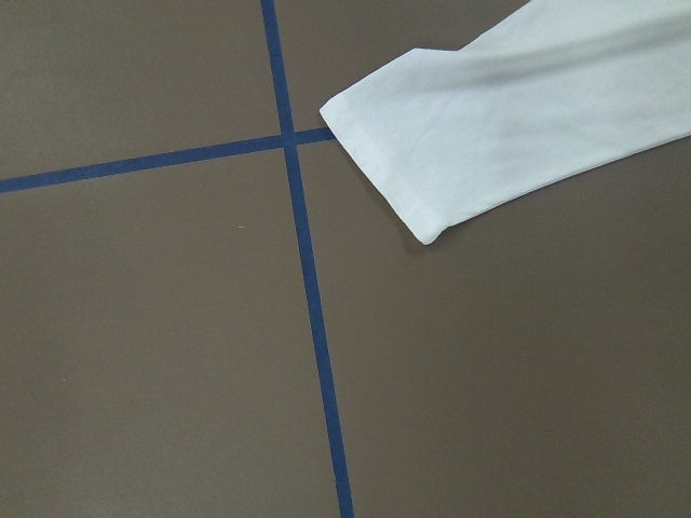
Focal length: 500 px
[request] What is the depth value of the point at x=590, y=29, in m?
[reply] Approximately 0.376 m.
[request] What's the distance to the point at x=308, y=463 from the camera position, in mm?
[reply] The point at x=308, y=463 sits about 377 mm away.
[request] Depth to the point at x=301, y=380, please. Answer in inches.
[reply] Estimated at 14.9 in.
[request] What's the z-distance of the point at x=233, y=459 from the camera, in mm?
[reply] Depth: 378 mm.
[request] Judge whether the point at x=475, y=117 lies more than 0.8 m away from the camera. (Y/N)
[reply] N.
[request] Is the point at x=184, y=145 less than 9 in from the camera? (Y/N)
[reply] N.
